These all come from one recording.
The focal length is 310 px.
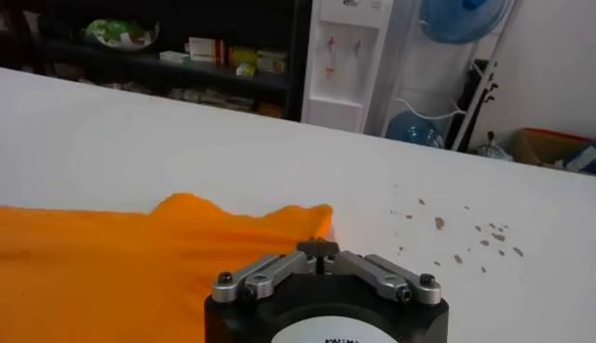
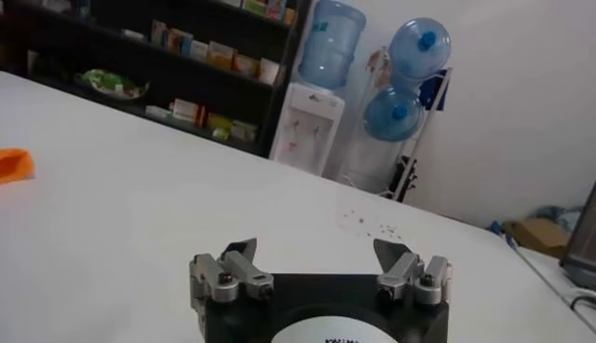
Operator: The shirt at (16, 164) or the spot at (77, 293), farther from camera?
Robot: shirt at (16, 164)
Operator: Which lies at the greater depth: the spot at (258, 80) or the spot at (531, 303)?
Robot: spot at (258, 80)
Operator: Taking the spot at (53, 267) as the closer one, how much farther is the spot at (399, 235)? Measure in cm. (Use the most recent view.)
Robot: 26
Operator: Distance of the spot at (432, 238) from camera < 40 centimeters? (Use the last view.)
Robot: no
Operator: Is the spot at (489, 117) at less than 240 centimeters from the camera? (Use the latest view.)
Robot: yes
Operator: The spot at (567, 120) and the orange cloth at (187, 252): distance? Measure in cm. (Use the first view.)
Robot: 201
